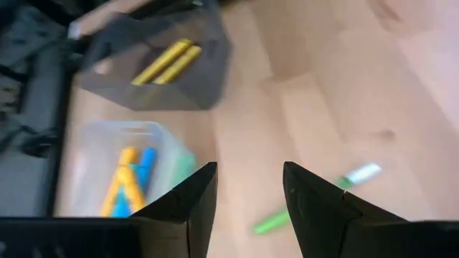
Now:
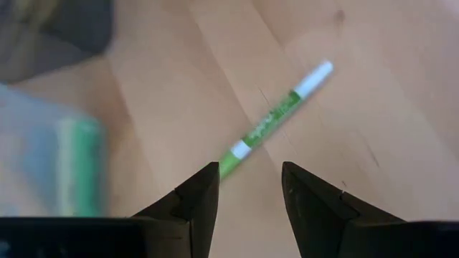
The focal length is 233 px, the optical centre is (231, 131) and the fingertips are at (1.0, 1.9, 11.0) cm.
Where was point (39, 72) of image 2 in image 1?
[159, 109]
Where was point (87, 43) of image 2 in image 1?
[200, 99]
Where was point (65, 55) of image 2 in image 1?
[182, 103]
